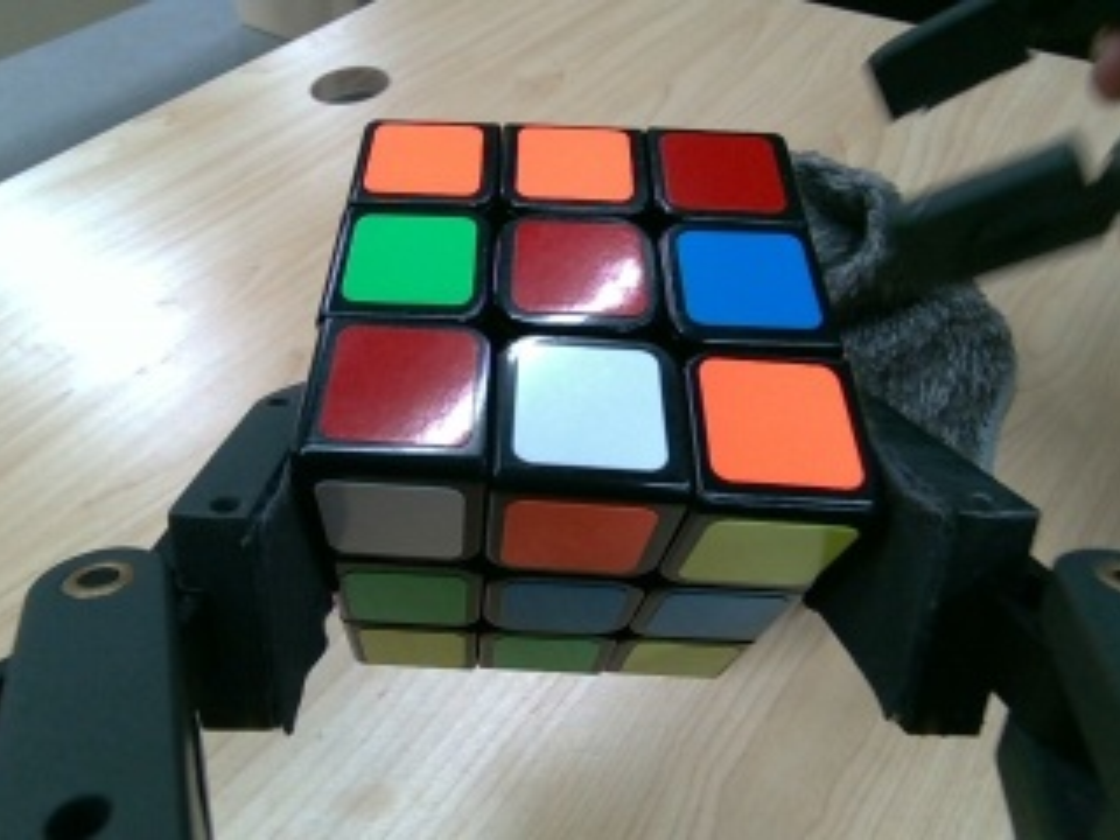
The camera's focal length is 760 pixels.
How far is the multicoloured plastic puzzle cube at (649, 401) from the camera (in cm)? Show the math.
Real size ~ 5.9 cm
Edges: (311, 390), (857, 408)
Size in the image = sqrt((857 - 311)**2 + (408 - 390)**2) = 546 px
Depth = focal length * real size / size in the image = 760 * 5.9 / 546 = 8.2 cm
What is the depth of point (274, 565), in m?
0.076
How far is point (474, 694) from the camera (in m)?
0.211
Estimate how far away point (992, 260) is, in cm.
17.9
